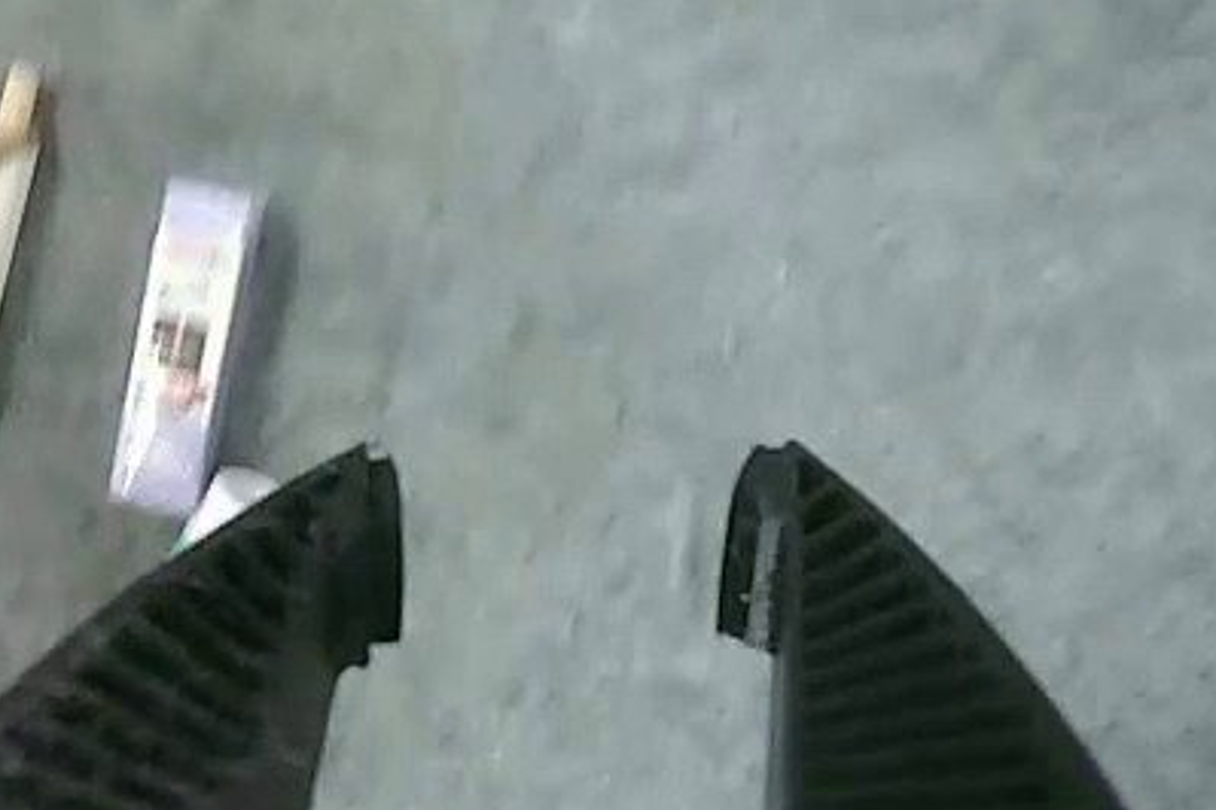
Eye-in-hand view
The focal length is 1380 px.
<question>How wide does the small boxed eraser measure?</question>
<answer>1.8 cm</answer>
<question>What's the overall length of the small boxed eraser?</question>
<answer>6.0 cm</answer>
